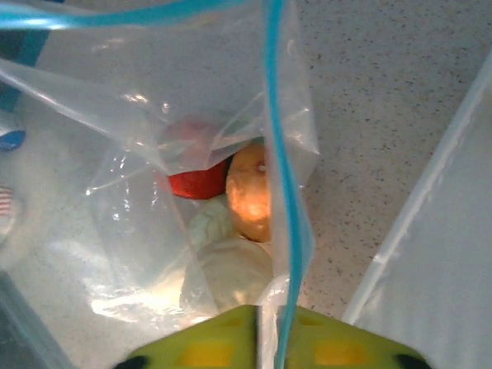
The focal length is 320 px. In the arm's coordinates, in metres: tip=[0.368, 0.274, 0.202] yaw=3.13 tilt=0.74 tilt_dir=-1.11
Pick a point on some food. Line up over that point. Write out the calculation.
Food: at (249, 198)
Going straight down, the gripper lands at: (358, 281)
Gap right in the picture ~ -0.063 m
Gap up in the picture ~ 0.062 m
Picture right, in the arm's axes = (cos(yaw), sin(yaw)) = (cos(3.13), sin(3.13)) = (-1.000, 0.012)
Picture up, in the arm's axes = (-sin(yaw), cos(yaw)) = (-0.012, -1.000)
Move = gap right * picture right + gap up * picture up = -0.063 * (-1.000, 0.012) + 0.062 * (-0.012, -1.000) = (0.062, -0.063) m
Goal = tip + move = (0.368, 0.274) + (0.062, -0.063) = (0.430, 0.211) m
Distance to move = sqrt(0.062**2 + (-0.063)**2) = 0.088 m
Already lined up (within 0.02 m)? 0.088 >= 0.02, so no
